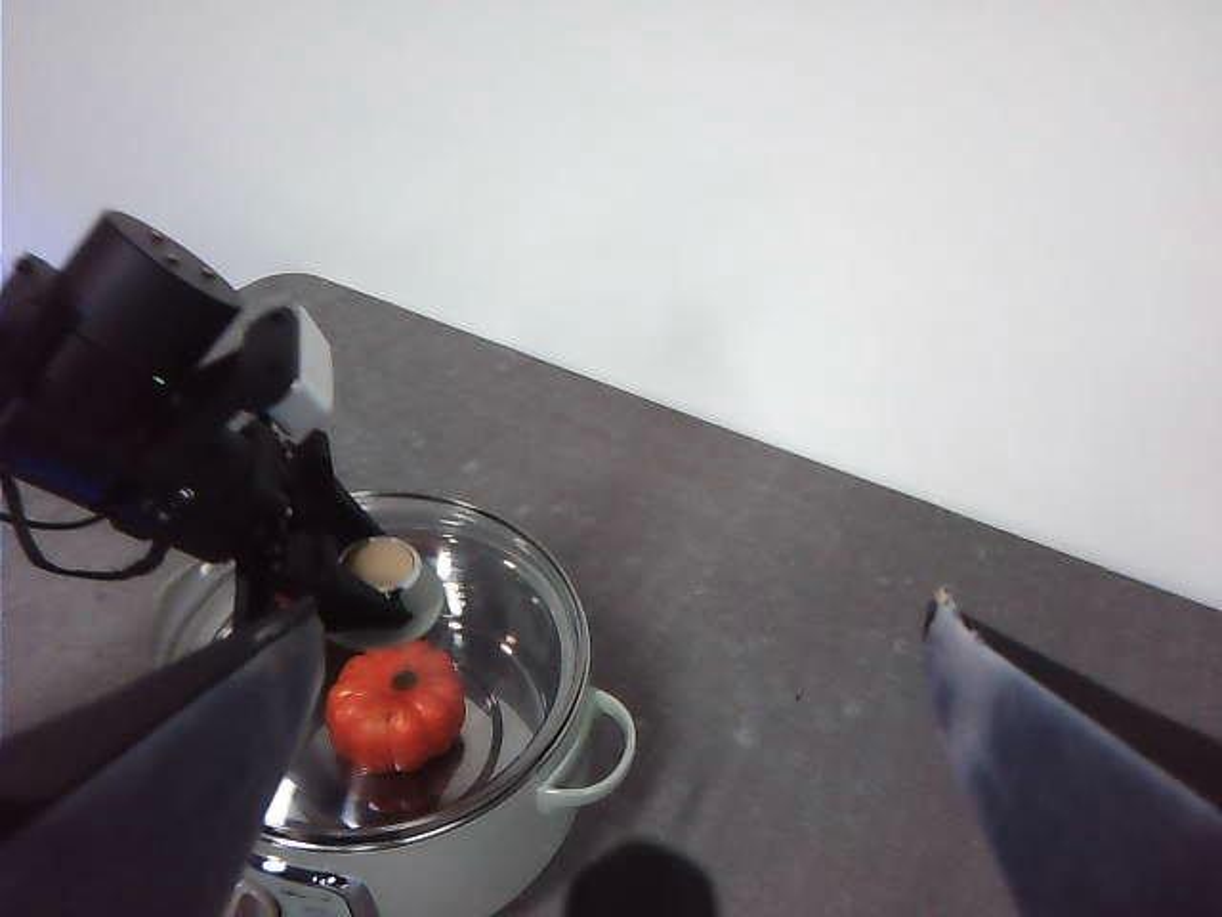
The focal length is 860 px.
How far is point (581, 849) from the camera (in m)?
0.552
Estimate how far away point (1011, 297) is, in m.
0.701
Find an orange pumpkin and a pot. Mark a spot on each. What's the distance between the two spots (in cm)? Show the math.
Orange pumpkin: pixel (396, 702), depth ≈ 50.3 cm
Pot: pixel (478, 860), depth ≈ 44.3 cm
Offset in the image plane ≈ 8.7 cm
Depth offset = 50.3 - 44.3 = 6.0 cm
Straight-line distance = sqrt(offset in the image plane^2 + depth offset^2) = sqrt(8.7^2 + 6.0^2) = 10.6 cm
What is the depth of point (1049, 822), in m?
0.099
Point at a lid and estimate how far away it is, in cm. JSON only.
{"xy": [516, 614], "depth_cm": 56.6}
